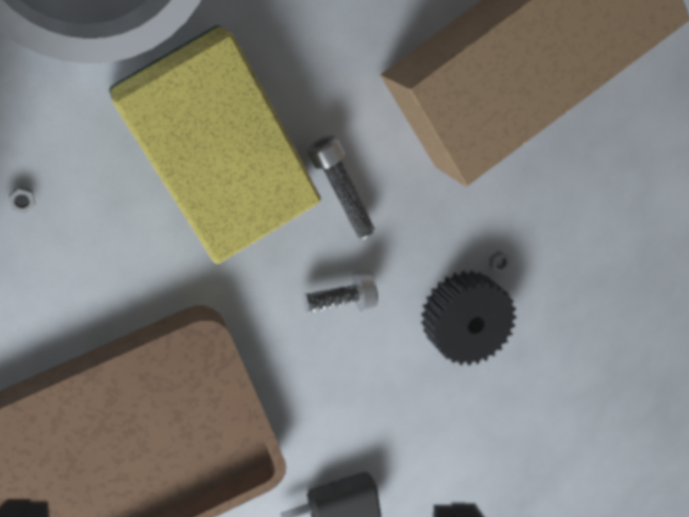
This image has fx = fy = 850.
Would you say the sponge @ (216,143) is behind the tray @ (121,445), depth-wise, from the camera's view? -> Nope
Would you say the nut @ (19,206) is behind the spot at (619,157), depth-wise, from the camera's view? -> Nope
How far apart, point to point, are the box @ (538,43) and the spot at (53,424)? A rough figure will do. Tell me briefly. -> It comes to 11 inches.
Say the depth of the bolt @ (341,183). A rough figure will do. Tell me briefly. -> It's 16 inches away.
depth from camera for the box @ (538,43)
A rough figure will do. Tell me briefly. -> 15 inches from the camera.
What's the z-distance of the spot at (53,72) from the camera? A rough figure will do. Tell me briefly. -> Its depth is about 14 inches.
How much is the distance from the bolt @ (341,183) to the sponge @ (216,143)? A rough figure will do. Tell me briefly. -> About 3 inches, straight-line.
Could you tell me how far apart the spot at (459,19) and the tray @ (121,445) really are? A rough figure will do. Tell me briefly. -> Roughly 10 inches in a straight line.
